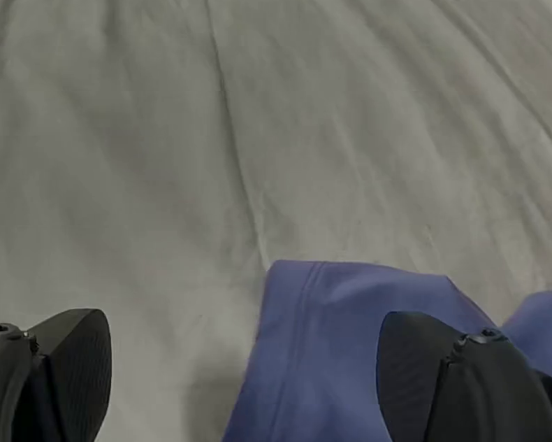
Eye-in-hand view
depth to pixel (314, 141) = 0.181 m
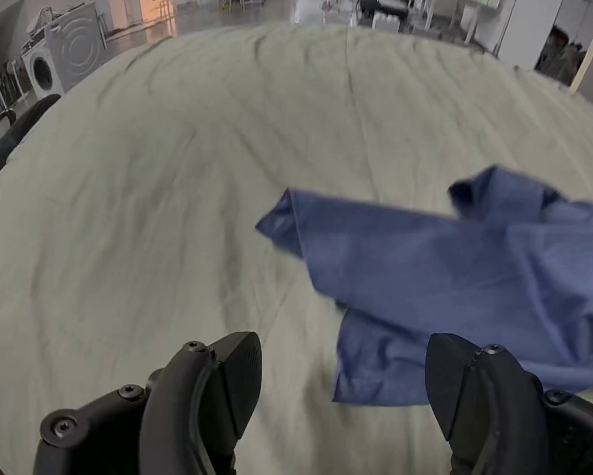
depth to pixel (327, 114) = 0.289 m
